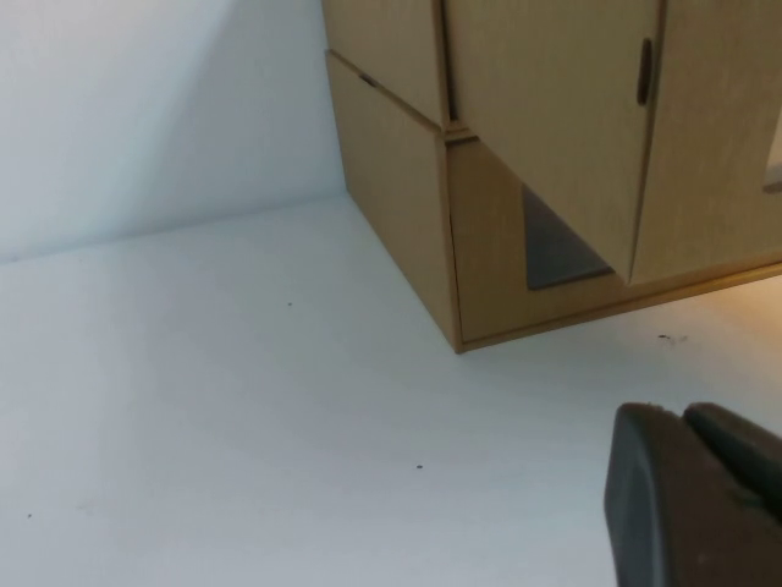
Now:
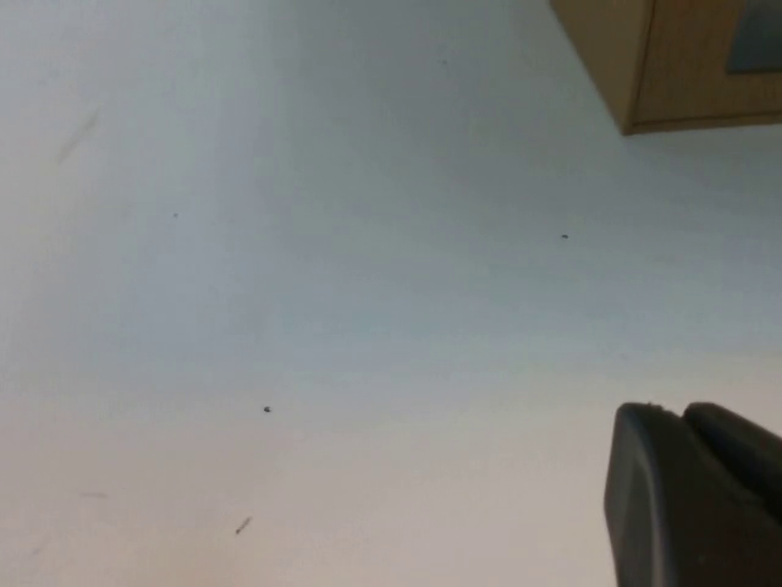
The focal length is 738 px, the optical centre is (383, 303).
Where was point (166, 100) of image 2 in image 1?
out of view
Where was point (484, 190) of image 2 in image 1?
[339, 432]
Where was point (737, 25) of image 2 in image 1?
[527, 251]
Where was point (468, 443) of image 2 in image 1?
out of view
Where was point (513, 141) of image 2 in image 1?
[360, 376]
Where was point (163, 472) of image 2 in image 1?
out of view
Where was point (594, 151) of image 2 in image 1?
[433, 374]
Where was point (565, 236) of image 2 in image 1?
[418, 468]
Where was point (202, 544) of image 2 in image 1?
out of view
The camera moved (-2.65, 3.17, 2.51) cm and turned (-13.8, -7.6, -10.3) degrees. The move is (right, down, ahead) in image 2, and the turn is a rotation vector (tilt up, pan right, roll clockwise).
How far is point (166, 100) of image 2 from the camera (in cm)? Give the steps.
Same point in image 1: out of view, so can't triangulate
Depth by eye: about 48.5 cm
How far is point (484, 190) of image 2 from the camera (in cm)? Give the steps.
Same point in image 1: (339, 432)
Lens distortion: small
Corrected for the turn = (339, 432) rotated by (13.8, 7.6, 10.3) degrees = (431, 253)
Shift in y = 253 - 190 = 63 px
Pixels from centre = 253 - 303 = -50 px
Depth = (focal length * move down - pixels from centre * move ahead) / shift = (738 * 3.17 - (-50) * 2.51) / 63 = (2339.46 - (-125.5)) / 63 = 2464.96 / 63 = 39.1 cm
